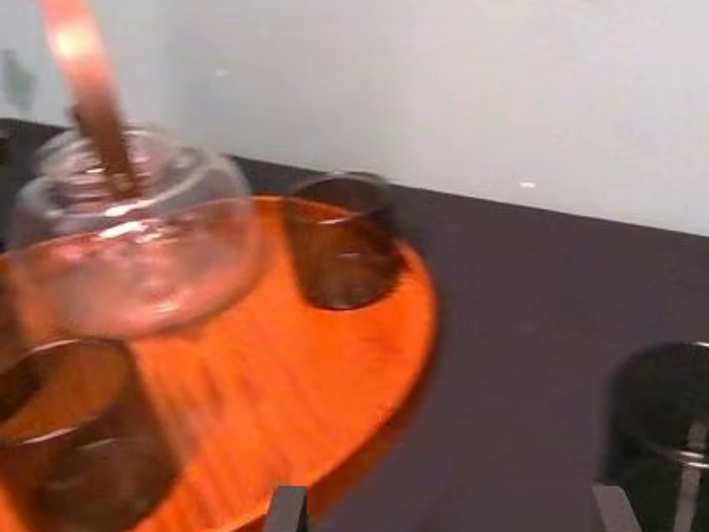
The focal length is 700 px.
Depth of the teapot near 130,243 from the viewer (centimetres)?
About 37.9 centimetres.
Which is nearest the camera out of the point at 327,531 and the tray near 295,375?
The point at 327,531.
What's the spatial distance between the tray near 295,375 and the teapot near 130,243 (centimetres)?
About 11.1 centimetres.
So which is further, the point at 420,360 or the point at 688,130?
The point at 688,130.
